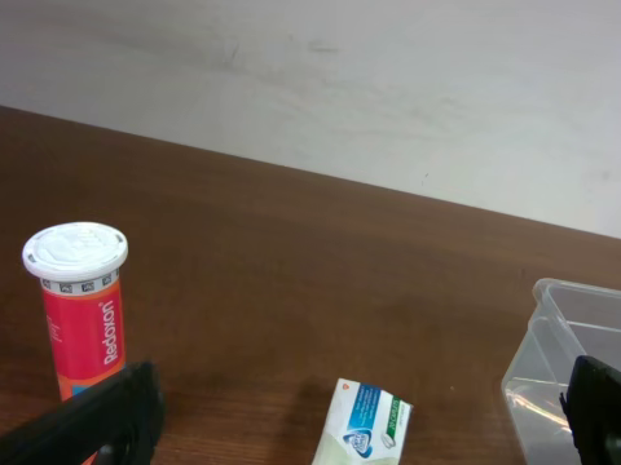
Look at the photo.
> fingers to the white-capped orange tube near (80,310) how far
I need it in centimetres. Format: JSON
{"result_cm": 13}
